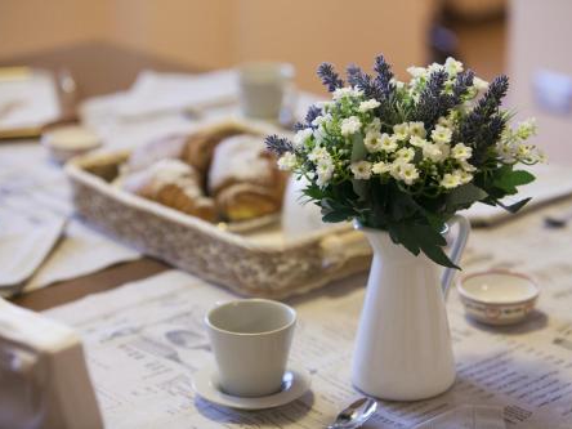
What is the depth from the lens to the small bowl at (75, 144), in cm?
165.6
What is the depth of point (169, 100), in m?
1.871
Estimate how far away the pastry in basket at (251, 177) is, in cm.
143.4
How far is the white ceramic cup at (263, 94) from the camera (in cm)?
173.2
